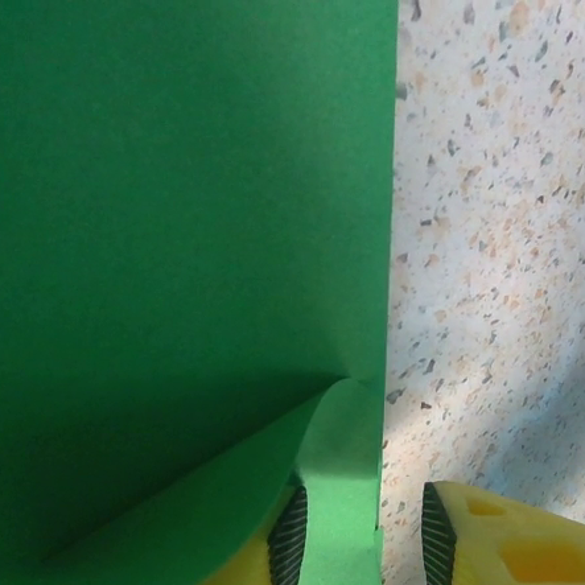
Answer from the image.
Input: From the wrist camera view, how far is the paper plane at (156, 264) from the fingertips?
Output: 5.8cm
